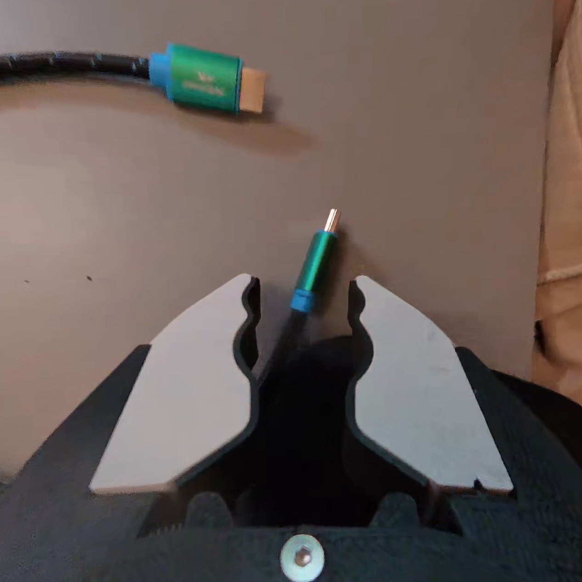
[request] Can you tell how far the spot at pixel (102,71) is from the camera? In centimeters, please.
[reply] 14.5 centimeters
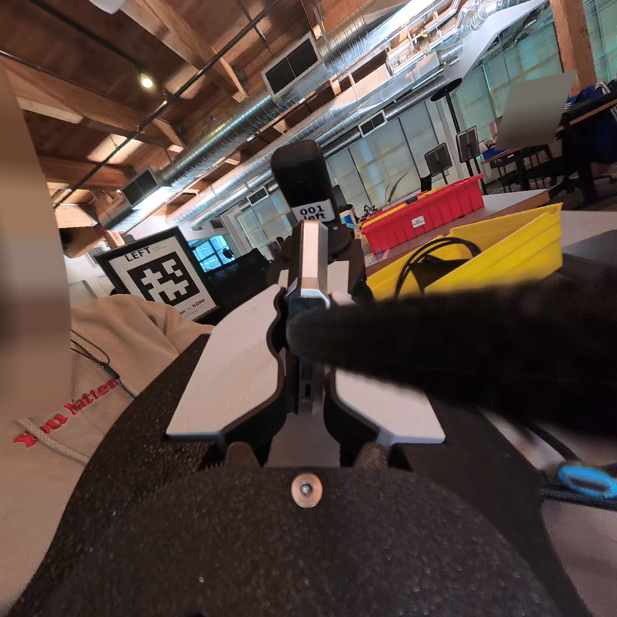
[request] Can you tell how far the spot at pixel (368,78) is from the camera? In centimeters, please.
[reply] 463.1 centimeters
